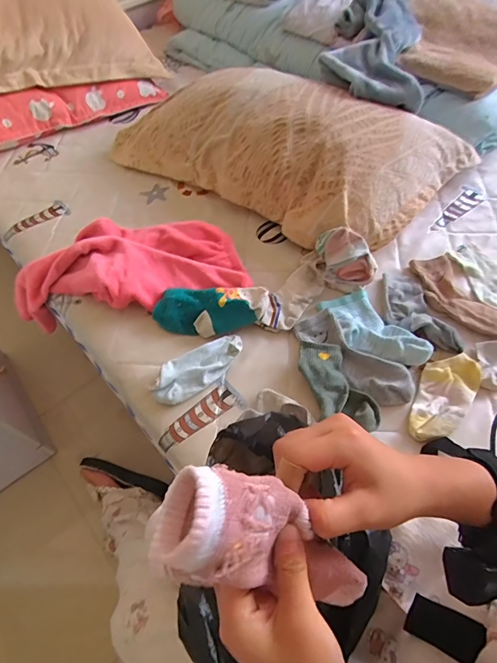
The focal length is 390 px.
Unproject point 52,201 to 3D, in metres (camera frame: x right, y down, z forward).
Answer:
(-0.460, -0.305, 0.920)

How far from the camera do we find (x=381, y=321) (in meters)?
0.69

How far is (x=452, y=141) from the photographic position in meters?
0.83

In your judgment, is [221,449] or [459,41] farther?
[459,41]

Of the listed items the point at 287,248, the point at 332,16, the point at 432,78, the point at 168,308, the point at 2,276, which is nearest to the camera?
the point at 168,308

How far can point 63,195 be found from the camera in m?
0.93

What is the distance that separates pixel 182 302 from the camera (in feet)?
2.26

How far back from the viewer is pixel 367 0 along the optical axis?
931mm

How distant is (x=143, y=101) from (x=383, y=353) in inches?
37.32

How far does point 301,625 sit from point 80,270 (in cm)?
66.7

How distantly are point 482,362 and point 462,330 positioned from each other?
61 mm

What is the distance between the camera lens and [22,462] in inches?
39.68

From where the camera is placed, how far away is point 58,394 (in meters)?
1.50

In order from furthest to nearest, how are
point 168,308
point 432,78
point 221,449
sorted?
point 432,78 → point 168,308 → point 221,449

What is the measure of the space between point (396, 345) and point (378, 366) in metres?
0.05

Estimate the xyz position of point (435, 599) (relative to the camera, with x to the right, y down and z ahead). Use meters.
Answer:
(0.167, 0.239, 0.351)

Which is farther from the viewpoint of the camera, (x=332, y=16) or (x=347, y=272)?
(x=332, y=16)

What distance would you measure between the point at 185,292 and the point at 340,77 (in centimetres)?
59.9

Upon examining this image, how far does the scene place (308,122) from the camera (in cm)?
76.4

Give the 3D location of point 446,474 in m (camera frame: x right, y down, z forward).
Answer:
(0.144, 0.104, 0.286)

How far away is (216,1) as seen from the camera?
1149 millimetres

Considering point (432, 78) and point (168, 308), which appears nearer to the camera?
point (168, 308)

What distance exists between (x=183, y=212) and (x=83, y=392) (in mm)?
948
